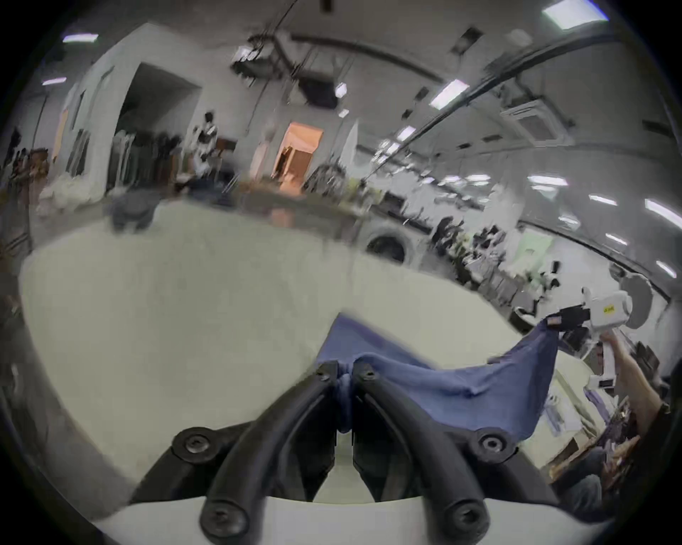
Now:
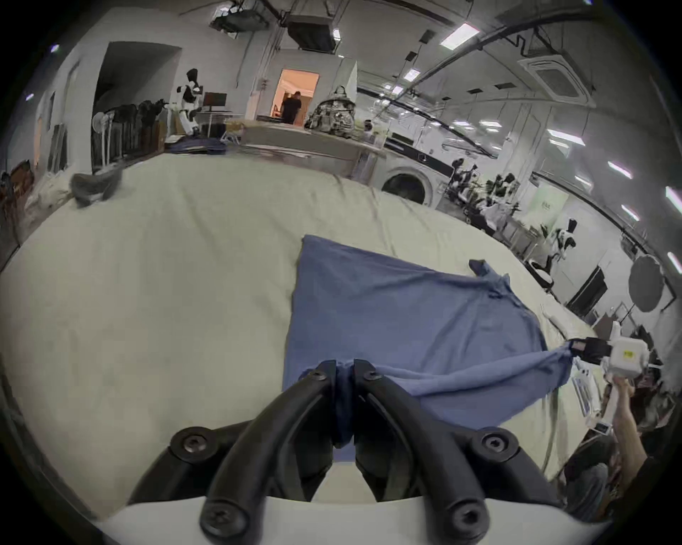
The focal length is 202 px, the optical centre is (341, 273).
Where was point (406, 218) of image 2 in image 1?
[381, 276]
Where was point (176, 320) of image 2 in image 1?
[204, 328]
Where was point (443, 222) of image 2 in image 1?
[415, 279]
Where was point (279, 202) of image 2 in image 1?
[276, 259]
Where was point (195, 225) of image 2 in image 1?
[216, 269]
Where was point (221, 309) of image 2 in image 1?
[234, 325]
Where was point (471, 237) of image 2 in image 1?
[445, 291]
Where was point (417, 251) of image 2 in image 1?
[381, 301]
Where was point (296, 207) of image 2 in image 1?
[289, 264]
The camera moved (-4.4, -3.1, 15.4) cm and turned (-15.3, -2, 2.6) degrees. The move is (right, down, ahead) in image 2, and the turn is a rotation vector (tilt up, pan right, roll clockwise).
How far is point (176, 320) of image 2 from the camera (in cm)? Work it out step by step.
Match in image 1: (204, 328)
Lens distortion: too large to triangulate
Estimated depth ≈ 18.5 cm
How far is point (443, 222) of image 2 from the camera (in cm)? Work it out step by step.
Match in image 1: (415, 279)
Lens distortion: too large to triangulate
Estimated depth ≈ 81.5 cm
